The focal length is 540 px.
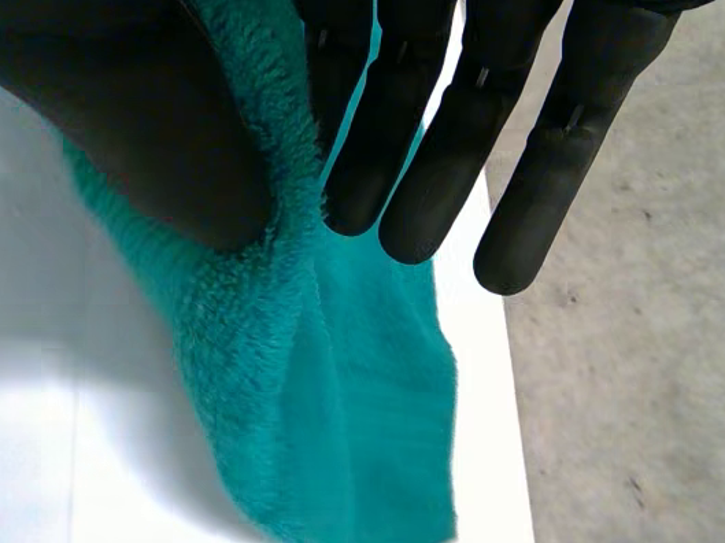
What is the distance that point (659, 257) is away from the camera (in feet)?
1.902

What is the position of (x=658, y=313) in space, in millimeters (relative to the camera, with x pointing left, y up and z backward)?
(-308, -44, -570)

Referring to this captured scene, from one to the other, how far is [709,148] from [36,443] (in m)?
0.652

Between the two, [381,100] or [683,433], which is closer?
[381,100]

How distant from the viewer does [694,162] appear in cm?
58.1

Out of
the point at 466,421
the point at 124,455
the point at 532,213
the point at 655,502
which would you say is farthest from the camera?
the point at 655,502

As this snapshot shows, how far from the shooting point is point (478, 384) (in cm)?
49.5

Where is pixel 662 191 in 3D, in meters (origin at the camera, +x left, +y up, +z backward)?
(-0.323, 0.086, -0.590)

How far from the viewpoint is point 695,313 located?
1.818 feet

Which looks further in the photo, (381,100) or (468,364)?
(468,364)

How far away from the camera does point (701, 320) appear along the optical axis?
0.551 m

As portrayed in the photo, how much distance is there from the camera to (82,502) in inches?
5.84

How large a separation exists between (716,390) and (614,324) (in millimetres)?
109

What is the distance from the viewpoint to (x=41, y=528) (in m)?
0.137

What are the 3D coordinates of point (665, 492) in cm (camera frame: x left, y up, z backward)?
(-29.9, -21.9, -53.7)

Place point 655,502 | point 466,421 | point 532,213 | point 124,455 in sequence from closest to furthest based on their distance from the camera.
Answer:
point 532,213 → point 124,455 → point 466,421 → point 655,502

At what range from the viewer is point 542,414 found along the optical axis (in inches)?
23.88

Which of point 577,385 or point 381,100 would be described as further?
point 577,385

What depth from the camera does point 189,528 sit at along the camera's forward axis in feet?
0.588

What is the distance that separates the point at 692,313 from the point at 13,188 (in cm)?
59.9

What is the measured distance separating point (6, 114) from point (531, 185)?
145 millimetres

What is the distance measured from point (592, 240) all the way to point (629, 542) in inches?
12.40

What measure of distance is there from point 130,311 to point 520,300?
1.758 feet
